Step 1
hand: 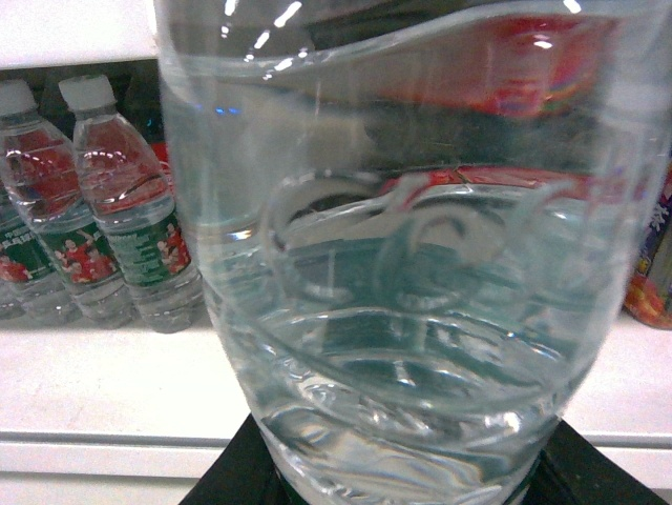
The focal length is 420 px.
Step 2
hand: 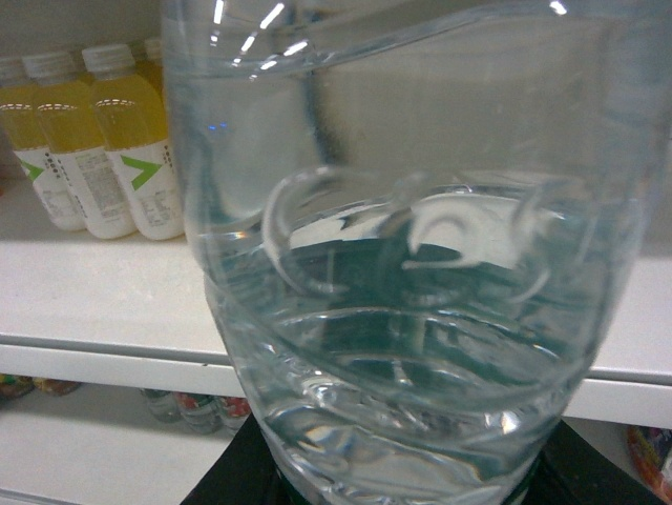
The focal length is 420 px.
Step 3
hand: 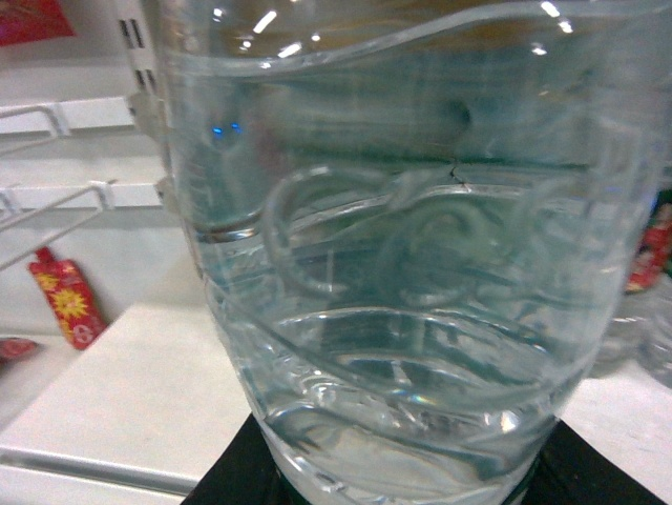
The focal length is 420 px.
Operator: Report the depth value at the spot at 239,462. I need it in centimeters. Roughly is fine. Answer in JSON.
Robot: {"estimate_cm": 7}
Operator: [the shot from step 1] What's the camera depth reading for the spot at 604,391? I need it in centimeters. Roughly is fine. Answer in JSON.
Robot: {"estimate_cm": 31}
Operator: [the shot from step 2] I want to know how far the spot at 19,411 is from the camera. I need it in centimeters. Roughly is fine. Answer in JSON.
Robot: {"estimate_cm": 66}
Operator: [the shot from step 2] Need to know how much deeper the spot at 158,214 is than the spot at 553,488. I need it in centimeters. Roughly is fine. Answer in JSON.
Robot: {"estimate_cm": 36}
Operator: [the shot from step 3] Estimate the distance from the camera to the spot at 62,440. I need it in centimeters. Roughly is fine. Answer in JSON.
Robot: {"estimate_cm": 25}
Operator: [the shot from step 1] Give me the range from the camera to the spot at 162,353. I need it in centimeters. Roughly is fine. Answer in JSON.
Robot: {"estimate_cm": 38}
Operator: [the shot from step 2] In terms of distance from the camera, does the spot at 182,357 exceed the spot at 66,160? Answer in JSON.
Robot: {"estimate": false}
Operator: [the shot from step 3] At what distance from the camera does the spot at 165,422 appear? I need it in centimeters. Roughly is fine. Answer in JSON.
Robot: {"estimate_cm": 25}
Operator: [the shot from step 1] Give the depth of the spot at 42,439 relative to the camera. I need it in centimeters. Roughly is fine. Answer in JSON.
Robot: {"estimate_cm": 33}
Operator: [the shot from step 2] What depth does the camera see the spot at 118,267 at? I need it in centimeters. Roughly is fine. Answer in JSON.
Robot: {"estimate_cm": 42}
